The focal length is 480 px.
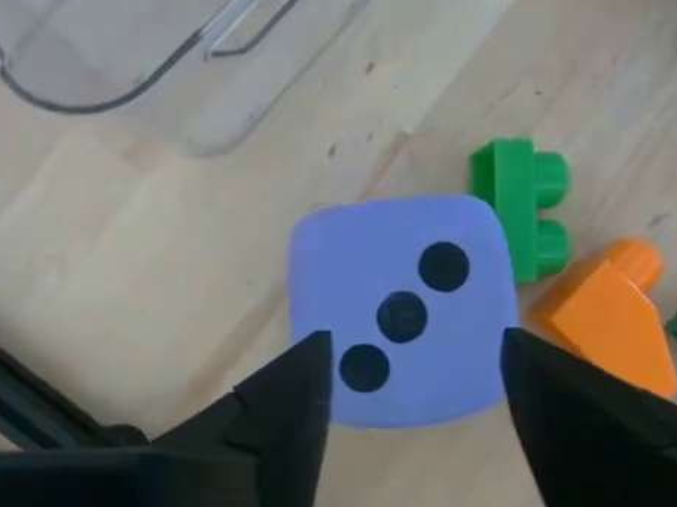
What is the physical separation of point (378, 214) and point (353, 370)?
0.173ft

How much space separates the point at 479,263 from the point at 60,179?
0.700ft

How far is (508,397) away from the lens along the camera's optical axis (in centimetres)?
9.7

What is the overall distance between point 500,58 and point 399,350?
16.0 centimetres

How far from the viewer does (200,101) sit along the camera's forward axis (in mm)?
245

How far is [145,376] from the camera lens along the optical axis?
249mm

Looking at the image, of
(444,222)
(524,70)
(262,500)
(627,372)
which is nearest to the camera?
(262,500)

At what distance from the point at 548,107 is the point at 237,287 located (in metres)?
0.178

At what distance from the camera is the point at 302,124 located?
9.50 inches

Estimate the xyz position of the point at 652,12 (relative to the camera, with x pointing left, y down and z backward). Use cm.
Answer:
(-15.5, -11.9, -22.7)

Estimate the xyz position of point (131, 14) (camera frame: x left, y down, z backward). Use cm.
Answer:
(10.3, -11.9, -24.7)

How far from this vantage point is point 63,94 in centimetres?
25.1

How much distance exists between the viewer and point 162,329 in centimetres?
24.8

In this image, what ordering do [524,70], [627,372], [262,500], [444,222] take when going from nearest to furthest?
1. [262,500]
2. [444,222]
3. [627,372]
4. [524,70]

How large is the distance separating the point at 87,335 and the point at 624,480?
0.253 metres

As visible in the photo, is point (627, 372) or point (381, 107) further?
point (381, 107)

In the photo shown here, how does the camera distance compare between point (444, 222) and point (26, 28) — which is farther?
point (26, 28)

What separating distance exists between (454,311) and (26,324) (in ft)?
0.723

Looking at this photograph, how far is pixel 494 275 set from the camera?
15.7 centimetres

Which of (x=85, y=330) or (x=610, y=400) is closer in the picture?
(x=610, y=400)

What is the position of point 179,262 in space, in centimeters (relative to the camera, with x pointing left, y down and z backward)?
(7.9, 0.5, -24.7)

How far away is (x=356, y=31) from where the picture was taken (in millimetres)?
239

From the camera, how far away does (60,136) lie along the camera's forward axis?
251mm
